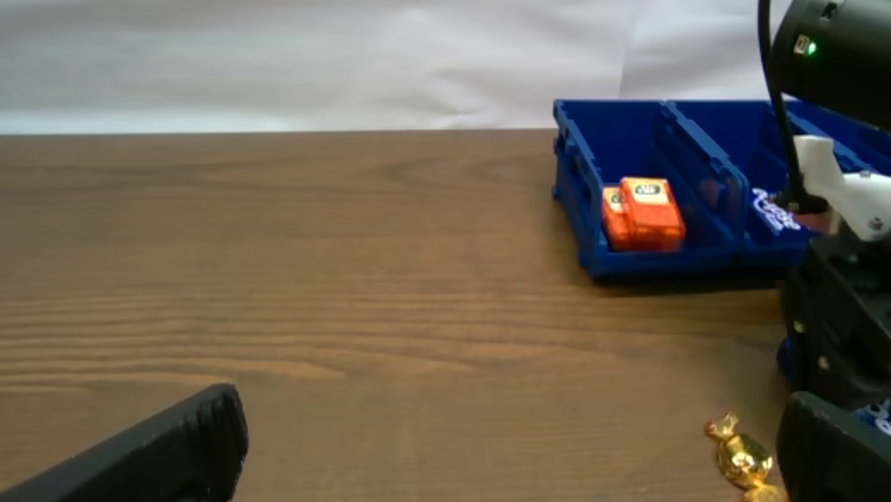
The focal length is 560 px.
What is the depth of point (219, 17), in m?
0.53
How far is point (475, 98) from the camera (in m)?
0.58
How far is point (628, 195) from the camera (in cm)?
40.0
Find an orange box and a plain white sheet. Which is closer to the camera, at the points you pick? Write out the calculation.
Orange box: pixel (654, 219), depth ≈ 38.5 cm
Plain white sheet: pixel (236, 21), depth ≈ 53.1 cm
Compare the depths: 38.5 < 53.1
Answer: orange box
